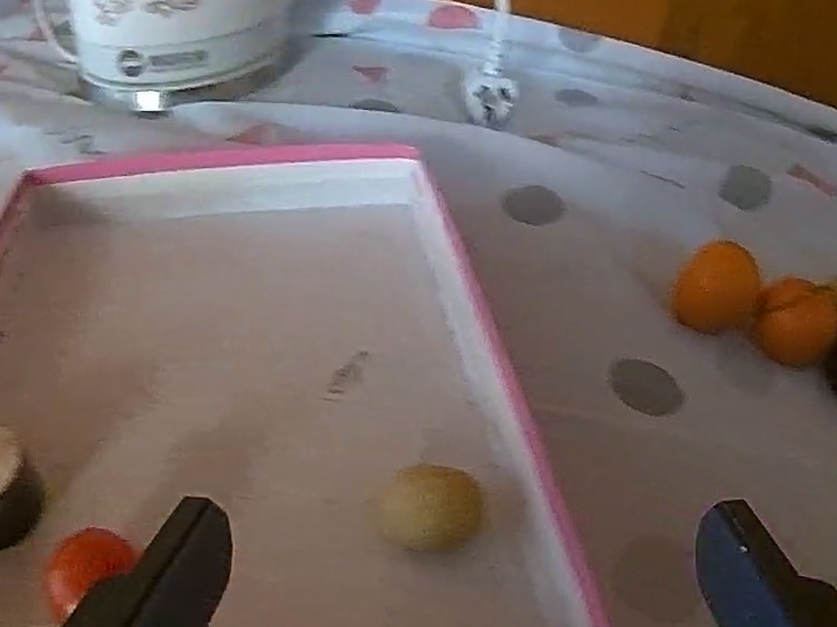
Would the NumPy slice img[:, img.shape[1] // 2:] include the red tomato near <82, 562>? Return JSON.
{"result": "no"}
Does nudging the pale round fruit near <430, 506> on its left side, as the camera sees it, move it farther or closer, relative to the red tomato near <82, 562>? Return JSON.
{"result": "farther"}
